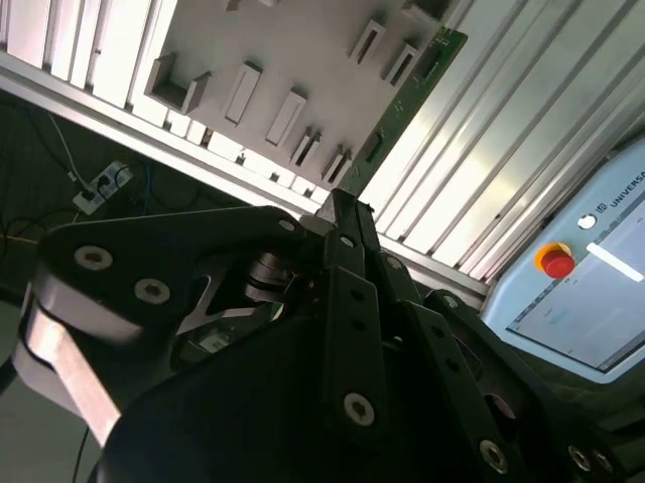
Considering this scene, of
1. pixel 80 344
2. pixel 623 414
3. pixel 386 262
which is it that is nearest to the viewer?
pixel 80 344

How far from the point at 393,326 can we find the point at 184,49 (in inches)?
13.69

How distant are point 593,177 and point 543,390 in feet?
1.20

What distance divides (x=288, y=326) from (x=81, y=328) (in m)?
0.04

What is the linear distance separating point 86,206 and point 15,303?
0.61 metres

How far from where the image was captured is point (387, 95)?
1.218 feet

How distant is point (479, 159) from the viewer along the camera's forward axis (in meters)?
0.41

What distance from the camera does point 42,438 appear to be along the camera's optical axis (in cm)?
136.0

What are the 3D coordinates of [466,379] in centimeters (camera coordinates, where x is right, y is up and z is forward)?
(3.1, -3.0, 8.4)

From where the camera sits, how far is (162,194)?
1.35 m

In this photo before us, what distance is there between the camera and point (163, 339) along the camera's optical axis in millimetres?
71

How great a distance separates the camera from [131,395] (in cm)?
6.7

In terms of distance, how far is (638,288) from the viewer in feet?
1.47

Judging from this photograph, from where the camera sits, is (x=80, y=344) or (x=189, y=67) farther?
(x=189, y=67)

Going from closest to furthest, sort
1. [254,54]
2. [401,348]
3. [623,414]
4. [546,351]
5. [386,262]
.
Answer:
[401,348], [386,262], [254,54], [546,351], [623,414]

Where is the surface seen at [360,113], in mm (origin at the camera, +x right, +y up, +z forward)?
(37, 120, 381)

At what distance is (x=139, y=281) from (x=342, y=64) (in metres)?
0.33

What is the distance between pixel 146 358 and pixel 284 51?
0.34 metres

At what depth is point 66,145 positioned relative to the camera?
1275mm

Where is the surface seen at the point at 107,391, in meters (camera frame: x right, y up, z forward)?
(-0.036, -0.026, 0.066)

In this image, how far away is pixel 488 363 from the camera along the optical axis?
0.351 feet

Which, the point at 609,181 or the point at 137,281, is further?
the point at 609,181
